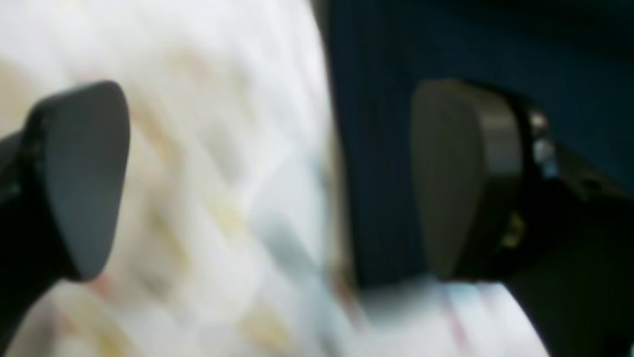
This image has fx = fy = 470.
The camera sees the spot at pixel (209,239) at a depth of 15.9 cm.
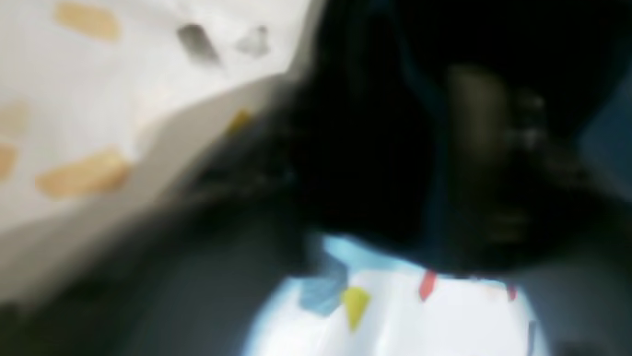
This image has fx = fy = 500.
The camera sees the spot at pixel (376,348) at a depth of 12.2 cm.
